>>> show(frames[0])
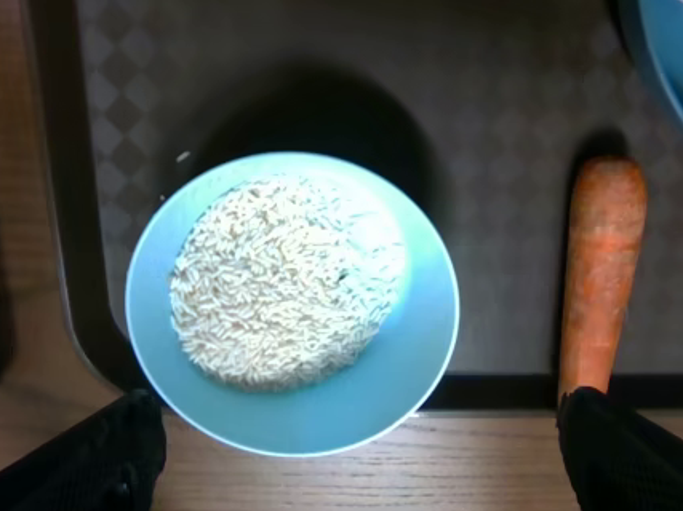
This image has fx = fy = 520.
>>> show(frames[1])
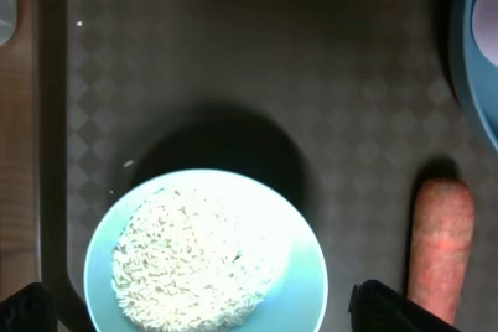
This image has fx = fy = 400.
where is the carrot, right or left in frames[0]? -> Right
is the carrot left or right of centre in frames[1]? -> Right
